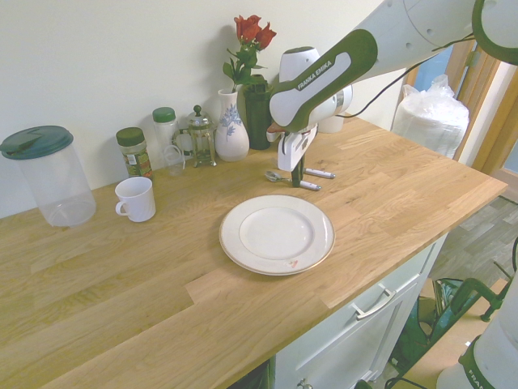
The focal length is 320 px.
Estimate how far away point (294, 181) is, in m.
0.874
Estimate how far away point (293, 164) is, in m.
0.756
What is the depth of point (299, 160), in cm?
82.3
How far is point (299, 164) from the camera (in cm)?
82.9
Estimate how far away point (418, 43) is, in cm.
42.7
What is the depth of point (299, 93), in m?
0.562
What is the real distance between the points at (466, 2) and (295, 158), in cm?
44.4
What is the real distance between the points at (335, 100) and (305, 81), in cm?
10.6
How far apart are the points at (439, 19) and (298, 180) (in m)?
0.518
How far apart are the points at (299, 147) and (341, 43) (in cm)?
31.9
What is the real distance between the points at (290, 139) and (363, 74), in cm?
27.1
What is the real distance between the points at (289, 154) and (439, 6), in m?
0.401
